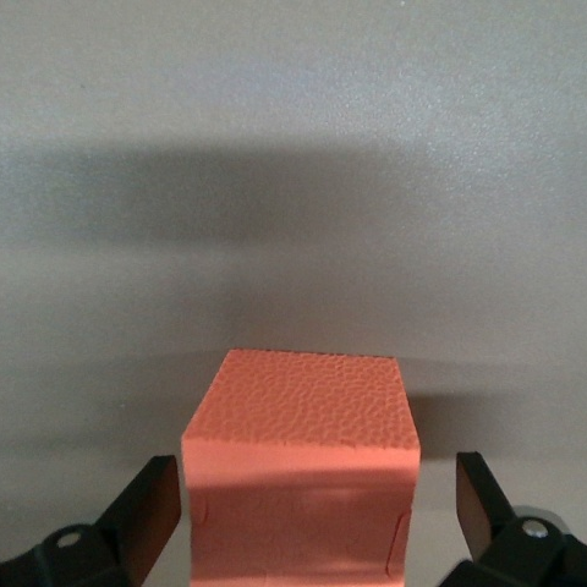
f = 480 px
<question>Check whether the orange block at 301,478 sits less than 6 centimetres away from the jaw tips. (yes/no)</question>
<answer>Yes.</answer>
